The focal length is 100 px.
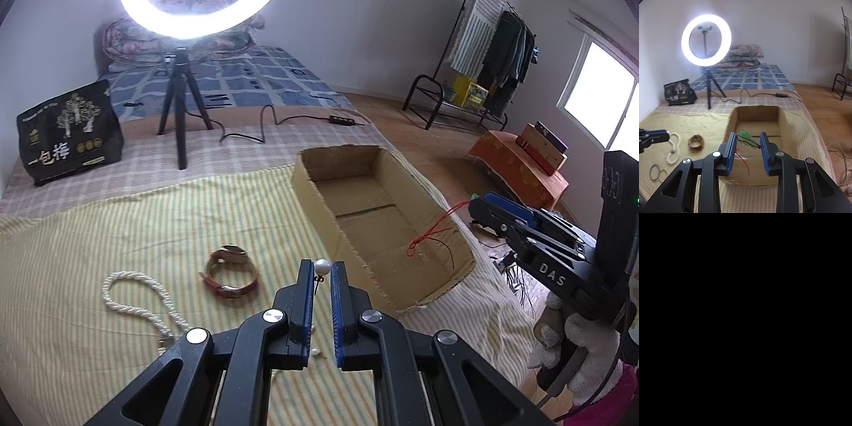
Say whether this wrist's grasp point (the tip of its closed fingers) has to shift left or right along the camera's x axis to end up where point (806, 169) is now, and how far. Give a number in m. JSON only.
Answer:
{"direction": "right", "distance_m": 0.041}

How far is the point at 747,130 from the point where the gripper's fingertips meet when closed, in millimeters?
218

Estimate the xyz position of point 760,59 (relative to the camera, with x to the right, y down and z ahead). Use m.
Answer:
(0.167, -0.549, 1.087)

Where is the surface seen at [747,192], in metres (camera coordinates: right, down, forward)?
(0.004, 0.201, 0.172)

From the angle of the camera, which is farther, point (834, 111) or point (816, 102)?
point (816, 102)

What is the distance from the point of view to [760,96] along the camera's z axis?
55.7 centimetres

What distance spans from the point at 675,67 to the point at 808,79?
1947 millimetres

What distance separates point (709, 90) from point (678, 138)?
0.900 feet

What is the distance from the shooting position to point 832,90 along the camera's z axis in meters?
1.28

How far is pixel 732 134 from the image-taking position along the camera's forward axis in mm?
117

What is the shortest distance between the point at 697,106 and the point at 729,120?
1.012 feet

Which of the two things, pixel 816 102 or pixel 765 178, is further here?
pixel 816 102

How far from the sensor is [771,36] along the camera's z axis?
4.087 feet

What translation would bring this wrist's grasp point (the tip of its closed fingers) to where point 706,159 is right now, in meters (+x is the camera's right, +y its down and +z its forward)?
(-0.037, 0.004, -0.057)

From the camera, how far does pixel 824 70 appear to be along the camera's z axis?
134.2 centimetres

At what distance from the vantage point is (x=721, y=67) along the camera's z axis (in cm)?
115.4

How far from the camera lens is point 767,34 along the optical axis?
4.068 ft

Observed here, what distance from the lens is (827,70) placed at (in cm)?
131.5

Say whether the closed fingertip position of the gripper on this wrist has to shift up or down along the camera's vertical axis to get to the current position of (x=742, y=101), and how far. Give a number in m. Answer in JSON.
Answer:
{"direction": "up", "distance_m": 0.069}

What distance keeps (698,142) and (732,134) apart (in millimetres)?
260

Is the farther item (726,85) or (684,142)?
(726,85)

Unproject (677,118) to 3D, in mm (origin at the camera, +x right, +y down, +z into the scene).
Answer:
(-348, 60, 428)

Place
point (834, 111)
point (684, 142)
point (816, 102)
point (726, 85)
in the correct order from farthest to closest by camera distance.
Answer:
1. point (816, 102)
2. point (834, 111)
3. point (726, 85)
4. point (684, 142)

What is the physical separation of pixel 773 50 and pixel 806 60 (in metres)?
0.60

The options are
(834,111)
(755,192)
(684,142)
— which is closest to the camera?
(755,192)

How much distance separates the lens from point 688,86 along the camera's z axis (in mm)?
508

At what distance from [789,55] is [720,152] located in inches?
67.31
